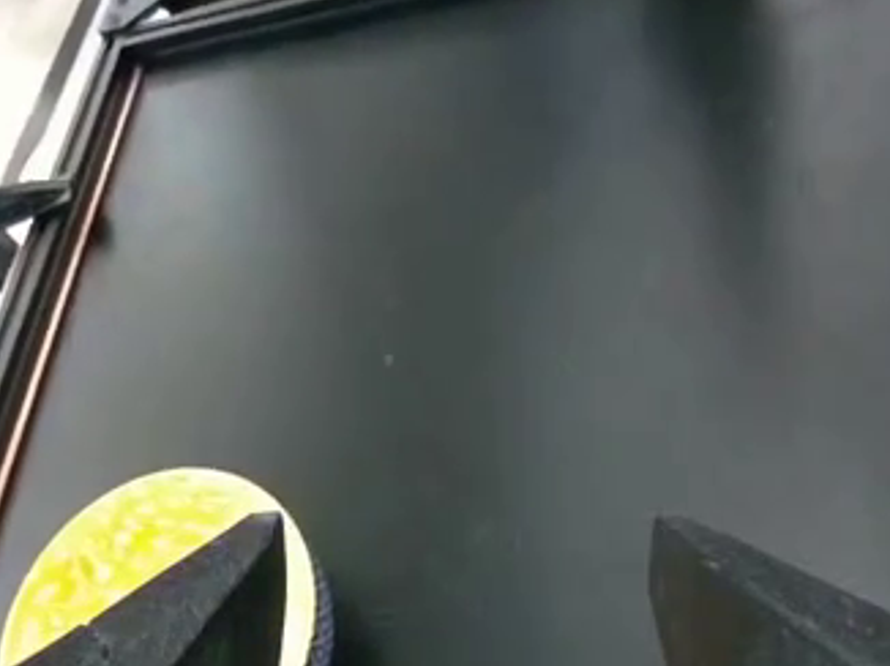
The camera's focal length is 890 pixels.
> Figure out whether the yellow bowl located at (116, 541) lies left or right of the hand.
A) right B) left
B)
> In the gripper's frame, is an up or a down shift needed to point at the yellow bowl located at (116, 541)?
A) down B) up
A)
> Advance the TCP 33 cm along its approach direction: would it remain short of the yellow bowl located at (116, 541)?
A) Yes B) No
B)
